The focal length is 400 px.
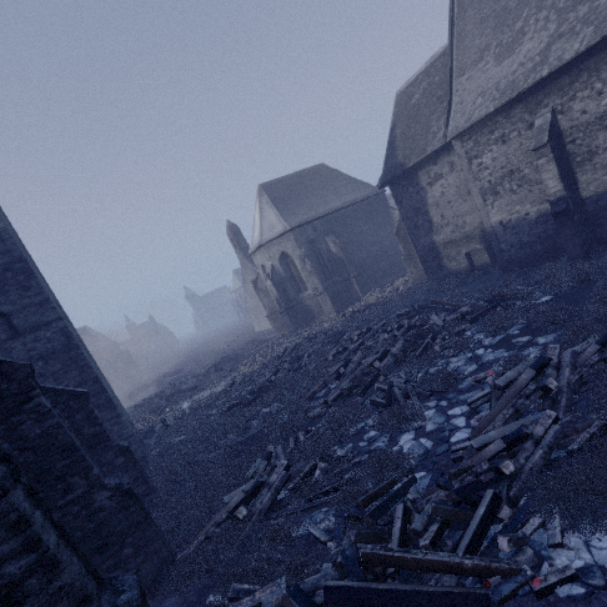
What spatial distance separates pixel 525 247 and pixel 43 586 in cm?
1966

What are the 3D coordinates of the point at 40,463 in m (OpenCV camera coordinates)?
(-4.55, 2.84, 7.28)

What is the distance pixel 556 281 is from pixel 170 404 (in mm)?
23356

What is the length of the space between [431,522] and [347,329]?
57.1 feet

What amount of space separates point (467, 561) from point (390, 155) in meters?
23.4

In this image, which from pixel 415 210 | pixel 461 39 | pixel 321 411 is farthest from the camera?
pixel 415 210

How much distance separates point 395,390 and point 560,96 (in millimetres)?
12718

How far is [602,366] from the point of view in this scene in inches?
274

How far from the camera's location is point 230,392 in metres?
21.2

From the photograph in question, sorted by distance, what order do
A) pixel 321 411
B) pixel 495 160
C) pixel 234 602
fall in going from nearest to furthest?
pixel 234 602
pixel 321 411
pixel 495 160

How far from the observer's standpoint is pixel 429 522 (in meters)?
5.67

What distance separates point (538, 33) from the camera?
15.0 meters

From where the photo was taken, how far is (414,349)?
13.2 m

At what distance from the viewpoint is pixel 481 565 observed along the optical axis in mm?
4408

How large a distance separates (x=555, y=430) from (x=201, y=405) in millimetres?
18892

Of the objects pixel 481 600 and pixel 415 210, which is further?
pixel 415 210

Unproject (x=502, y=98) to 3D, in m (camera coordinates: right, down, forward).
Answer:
(8.01, -8.14, 15.88)

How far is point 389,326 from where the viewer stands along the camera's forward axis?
18017mm

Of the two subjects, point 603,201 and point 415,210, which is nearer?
point 603,201

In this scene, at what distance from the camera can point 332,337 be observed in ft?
72.2

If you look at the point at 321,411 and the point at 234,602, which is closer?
the point at 234,602

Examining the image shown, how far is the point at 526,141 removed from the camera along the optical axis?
629 inches

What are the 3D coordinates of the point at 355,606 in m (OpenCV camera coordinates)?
(0.63, 3.65, 4.51)
